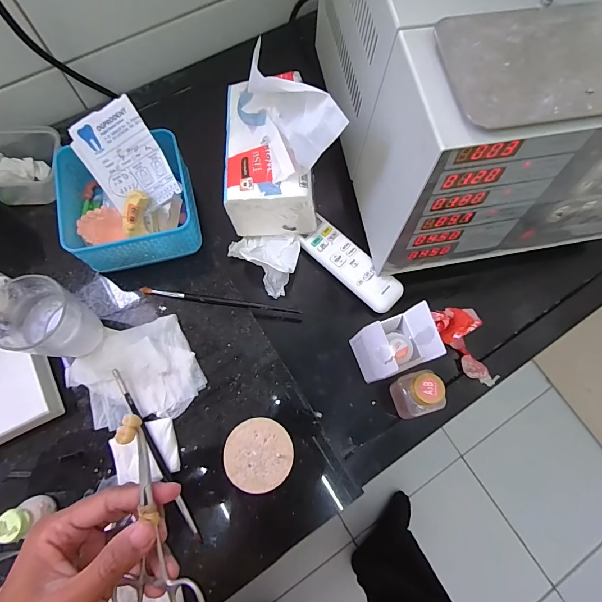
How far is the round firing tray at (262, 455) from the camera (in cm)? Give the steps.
Edge pixels: (258, 417), (258, 494)
Real span across the line of sight ≈ 7.8 cm
Span in pixels = 494 − 417 = 77 px
Focal length ≈ 360 px
Depth = focal length × real span / span in pixels = 360 × 7.8 / 77 = 36.5 cm
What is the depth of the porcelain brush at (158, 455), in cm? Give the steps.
Edge pixels: (114, 369), (198, 538)
Real span across the line of sight ≈ 18.7 cm
Span in pixels = √((198 − 114)² + (538 − 369)²) = 189 px
Depth = focal length × real span / span in pixels = 360 × 18.7 / 189 = 35.6 cm
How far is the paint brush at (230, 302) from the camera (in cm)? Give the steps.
Edge pixels: (140, 291), (300, 311)
Real span across the line of sight ≈ 18.4 cm
Span in pixels = √((300 − 140)² + (311 − 291)²) = 161 px
Depth = focal length × real span / span in pixels = 360 × 18.4 / 161 = 41.1 cm
